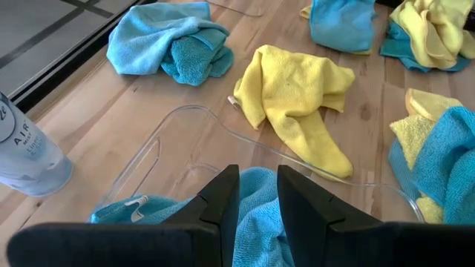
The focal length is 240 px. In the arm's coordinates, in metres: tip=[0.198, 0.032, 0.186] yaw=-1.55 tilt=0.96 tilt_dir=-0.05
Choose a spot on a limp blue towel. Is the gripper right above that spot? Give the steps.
Limp blue towel: pixel (261, 245)
Where the gripper would land: (232, 252)
Error right in the image ≈ 0.025 m
Error up in the image ≈ -0.002 m
Image right, in the arm's axes = (cos(yaw), sin(yaw)) = (cos(-1.55), sin(-1.55)) = (0.021, -1.000)
Image up, in the arm's axes = (-sin(yaw), cos(yaw)) = (1.000, 0.021)
Move = error right × image right + error up × image up = 0.025 × (0.021, -1.000) + (-0.002) × (1.000, 0.021) = (-0.001, -0.025) m
New position = tip + move = (0.198, 0.032) + (-0.001, -0.025) = (0.197, 0.007) m
Distance to move = √((-0.001)² + (-0.025)²) = 0.025 m
Lined up (within 0.02 m)? 0.025 ≥ 0.02, so no
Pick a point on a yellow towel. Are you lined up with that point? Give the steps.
Yellow towel: pixel (292, 82)
Where the gripper would land: (232, 252)
Error right in the image ≈ 0.090 m
Error up in the image ≈ 0.239 m
Image right, in the arm's axes = (cos(yaw), sin(yaw)) = (cos(-1.55), sin(-1.55)) = (0.021, -1.000)
Image up, in the arm's axes = (-sin(yaw), cos(yaw)) = (1.000, 0.021)
Move = error right × image right + error up × image up = 0.090 × (0.021, -1.000) + 0.239 × (1.000, 0.021) = (0.241, -0.085) m
New position = tip + move = (0.198, 0.032) + (0.241, -0.085) = (0.439, -0.053) m
Distance to move = √(0.241² + (-0.085)²) = 0.256 m
Lined up (within 0.02 m)? 0.256 ≥ 0.02, so no
